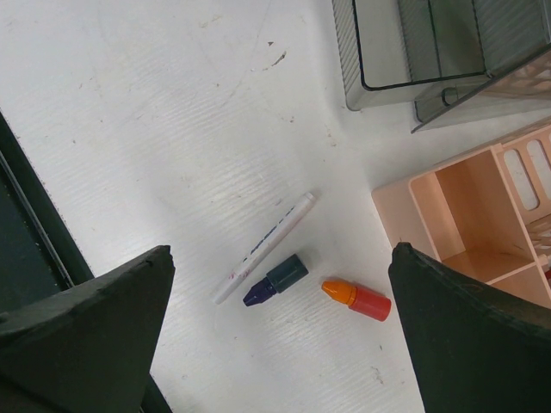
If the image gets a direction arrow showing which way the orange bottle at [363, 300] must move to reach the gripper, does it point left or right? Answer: left
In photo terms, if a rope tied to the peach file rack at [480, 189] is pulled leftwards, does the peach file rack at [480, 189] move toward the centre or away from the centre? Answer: toward the centre
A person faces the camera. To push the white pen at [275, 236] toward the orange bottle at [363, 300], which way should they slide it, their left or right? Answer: left
